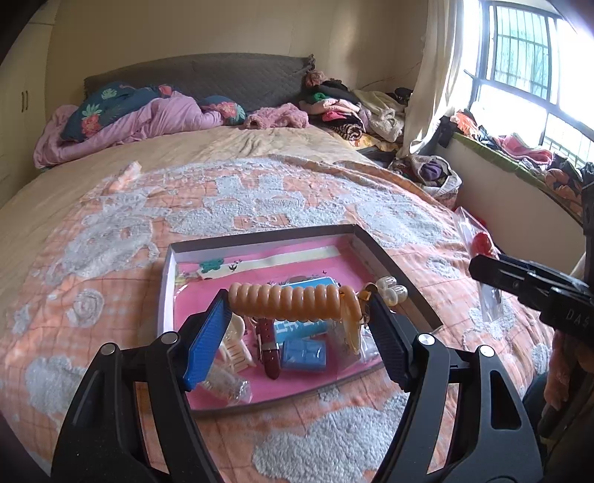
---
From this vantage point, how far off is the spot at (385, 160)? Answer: 5.5 feet
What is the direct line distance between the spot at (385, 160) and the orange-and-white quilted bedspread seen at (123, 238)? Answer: 5.9 feet
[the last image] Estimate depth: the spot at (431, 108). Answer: 4.3 feet
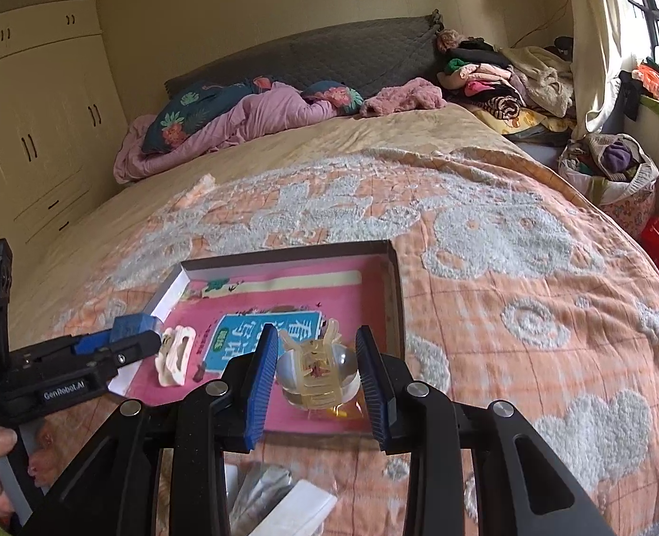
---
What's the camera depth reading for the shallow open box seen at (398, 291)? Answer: 0.9 feet
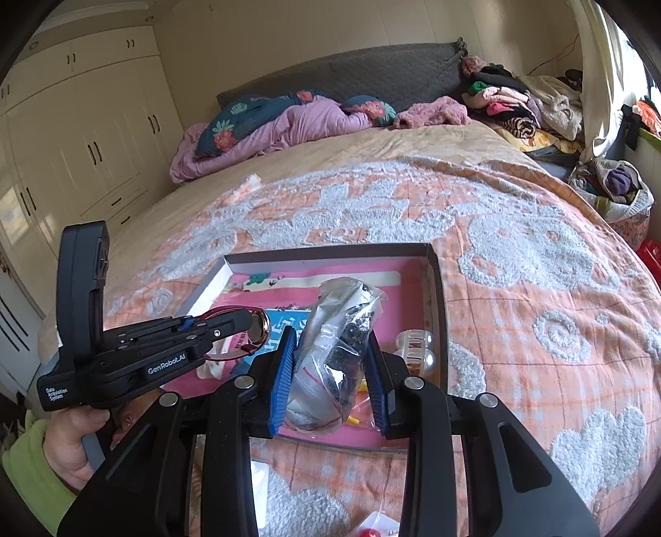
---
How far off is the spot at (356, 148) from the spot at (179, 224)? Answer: 2.4 feet
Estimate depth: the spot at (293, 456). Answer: 0.6 feet
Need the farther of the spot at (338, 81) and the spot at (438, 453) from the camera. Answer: The spot at (338, 81)
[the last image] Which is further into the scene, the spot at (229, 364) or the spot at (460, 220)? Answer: The spot at (460, 220)
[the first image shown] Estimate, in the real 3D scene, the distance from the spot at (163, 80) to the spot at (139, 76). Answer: 0.8 feet
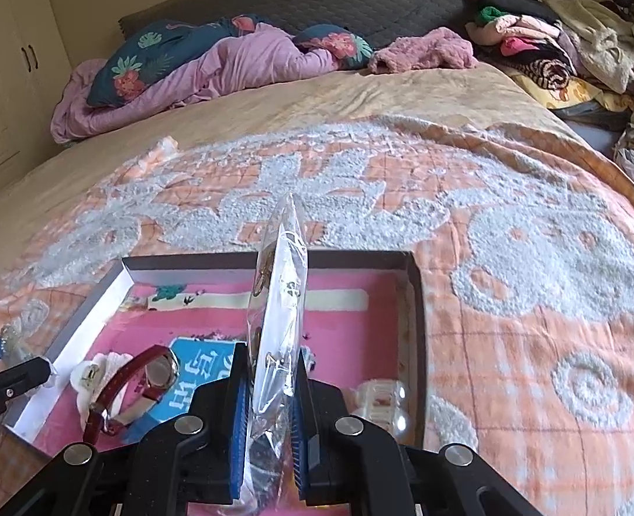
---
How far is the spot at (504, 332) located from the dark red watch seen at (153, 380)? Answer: 0.9 feet
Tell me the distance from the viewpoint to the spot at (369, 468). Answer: 0.2 feet
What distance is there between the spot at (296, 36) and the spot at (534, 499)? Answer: 5.3 feet
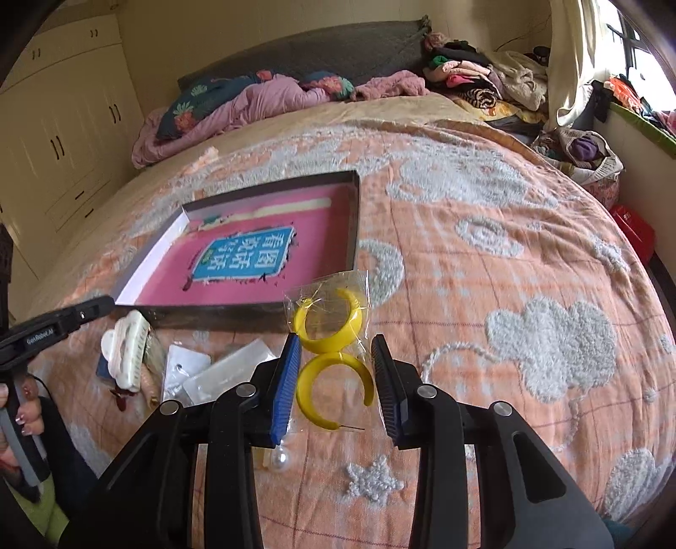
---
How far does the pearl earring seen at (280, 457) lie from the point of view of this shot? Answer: 0.5 feet
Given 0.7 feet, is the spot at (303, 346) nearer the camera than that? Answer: Yes
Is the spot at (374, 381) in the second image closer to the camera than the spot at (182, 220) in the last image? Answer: Yes
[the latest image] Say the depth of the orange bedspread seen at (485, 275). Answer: 0.7 feet
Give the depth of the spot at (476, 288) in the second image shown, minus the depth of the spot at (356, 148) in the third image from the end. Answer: -2.1 feet
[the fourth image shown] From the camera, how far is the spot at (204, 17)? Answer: 5.5 feet
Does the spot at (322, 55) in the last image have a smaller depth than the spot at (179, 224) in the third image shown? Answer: No
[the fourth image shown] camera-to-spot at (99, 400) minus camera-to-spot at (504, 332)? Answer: -0.2 feet
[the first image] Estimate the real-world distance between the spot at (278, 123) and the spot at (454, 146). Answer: 4.7 feet
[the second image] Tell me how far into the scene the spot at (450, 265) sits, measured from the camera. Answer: 1.1 feet
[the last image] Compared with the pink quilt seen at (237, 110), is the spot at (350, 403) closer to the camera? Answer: Yes
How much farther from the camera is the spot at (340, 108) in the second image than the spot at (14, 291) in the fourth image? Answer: 3.1 feet
